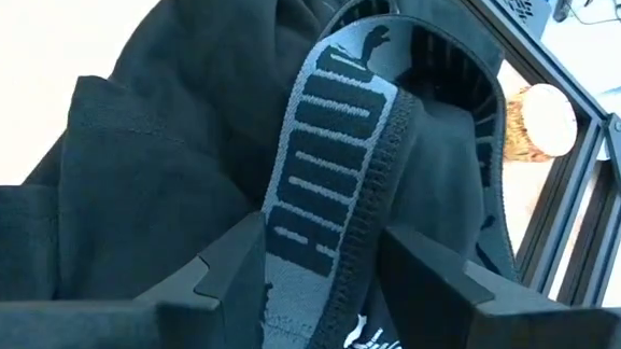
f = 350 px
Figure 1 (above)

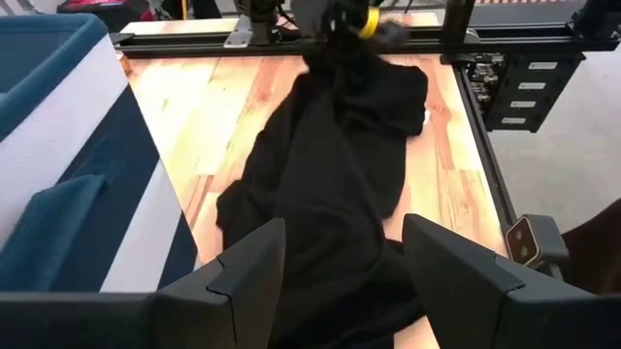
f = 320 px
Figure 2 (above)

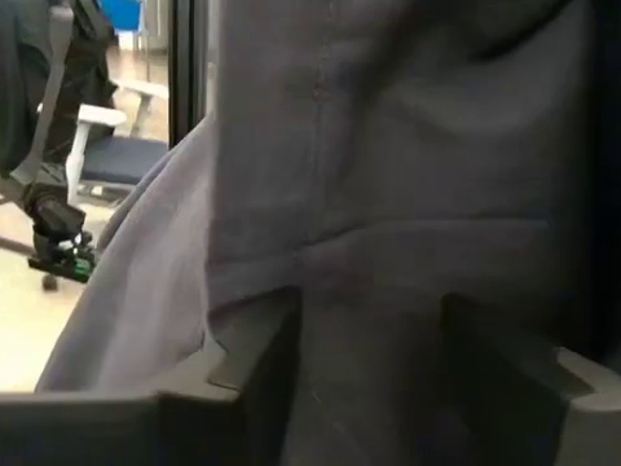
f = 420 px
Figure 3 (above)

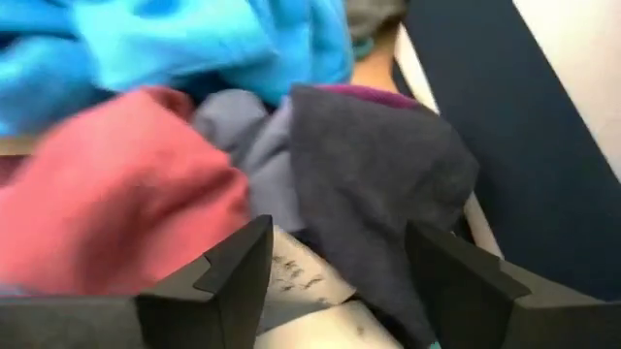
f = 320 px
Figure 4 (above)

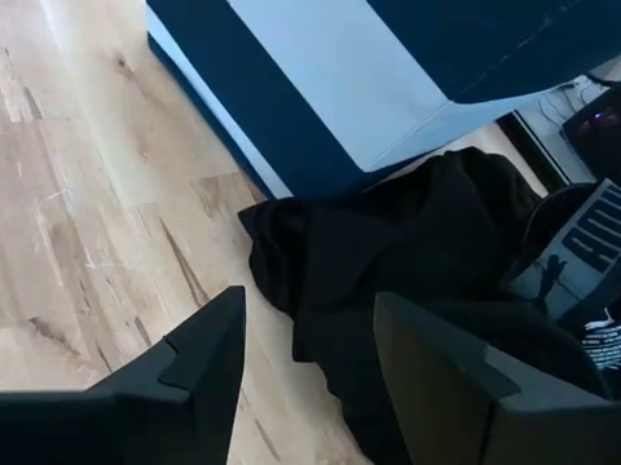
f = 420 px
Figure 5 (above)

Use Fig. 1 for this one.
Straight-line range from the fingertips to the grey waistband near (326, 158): 2.5 centimetres.
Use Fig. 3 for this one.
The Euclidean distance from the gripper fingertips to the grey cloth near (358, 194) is 3.0 centimetres.
